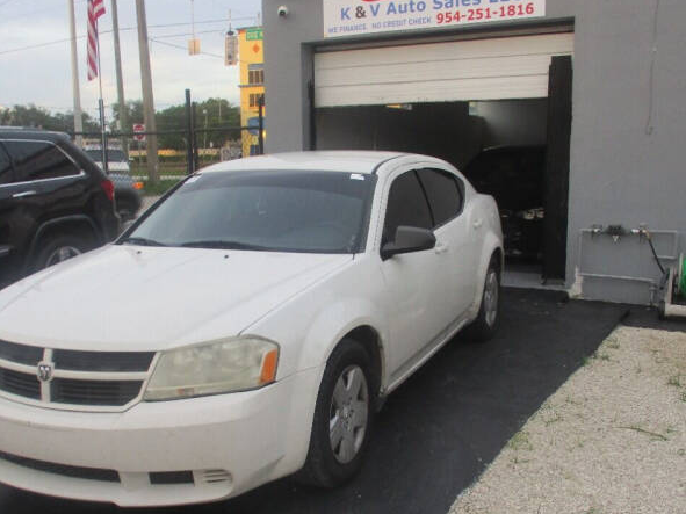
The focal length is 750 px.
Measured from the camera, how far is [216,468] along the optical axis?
292cm

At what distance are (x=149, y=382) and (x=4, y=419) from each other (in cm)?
66

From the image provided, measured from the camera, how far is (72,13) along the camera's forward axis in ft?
110

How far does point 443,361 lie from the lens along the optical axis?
5849 millimetres

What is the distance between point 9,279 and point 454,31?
5390 millimetres

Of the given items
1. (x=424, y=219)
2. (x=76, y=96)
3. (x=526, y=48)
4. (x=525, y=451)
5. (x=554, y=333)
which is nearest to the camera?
(x=525, y=451)

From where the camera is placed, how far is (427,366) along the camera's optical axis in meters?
5.73

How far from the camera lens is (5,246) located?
22.1 feet

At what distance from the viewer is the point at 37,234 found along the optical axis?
7021 millimetres

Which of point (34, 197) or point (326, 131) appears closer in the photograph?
point (34, 197)

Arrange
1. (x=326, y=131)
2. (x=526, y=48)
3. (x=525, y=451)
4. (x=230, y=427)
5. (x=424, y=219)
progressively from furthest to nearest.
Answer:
(x=326, y=131), (x=526, y=48), (x=424, y=219), (x=525, y=451), (x=230, y=427)

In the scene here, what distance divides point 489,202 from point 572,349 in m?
1.43

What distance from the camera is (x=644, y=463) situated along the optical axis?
399 centimetres

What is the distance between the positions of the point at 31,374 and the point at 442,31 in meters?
6.72

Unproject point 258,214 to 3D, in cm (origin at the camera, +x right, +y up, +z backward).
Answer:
(-51, 25, -446)

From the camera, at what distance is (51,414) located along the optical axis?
9.74ft

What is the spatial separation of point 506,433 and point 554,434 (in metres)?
0.27

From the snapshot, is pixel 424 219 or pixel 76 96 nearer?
pixel 424 219

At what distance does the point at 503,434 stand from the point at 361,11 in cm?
602

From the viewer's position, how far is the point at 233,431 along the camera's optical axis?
291 centimetres

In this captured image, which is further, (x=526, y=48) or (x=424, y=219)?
(x=526, y=48)

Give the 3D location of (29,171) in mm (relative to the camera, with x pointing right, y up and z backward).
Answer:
(-2996, 820, -7114)

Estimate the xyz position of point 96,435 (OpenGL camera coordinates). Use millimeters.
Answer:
(-957, -695, -2860)
